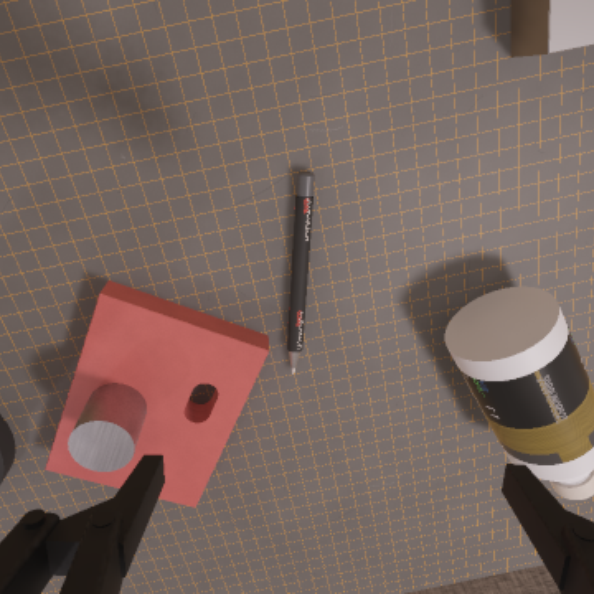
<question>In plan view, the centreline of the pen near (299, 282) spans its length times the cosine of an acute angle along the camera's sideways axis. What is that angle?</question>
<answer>87 degrees</answer>
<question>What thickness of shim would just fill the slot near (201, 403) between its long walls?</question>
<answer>16 mm</answer>
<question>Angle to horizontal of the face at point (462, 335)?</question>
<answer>90 degrees</answer>
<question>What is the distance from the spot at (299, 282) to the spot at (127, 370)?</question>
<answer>112 mm</answer>
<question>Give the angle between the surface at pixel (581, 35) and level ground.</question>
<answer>0 degrees</answer>
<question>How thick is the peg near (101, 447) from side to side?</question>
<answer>35 mm</answer>
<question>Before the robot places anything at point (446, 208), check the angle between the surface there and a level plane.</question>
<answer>0 degrees</answer>
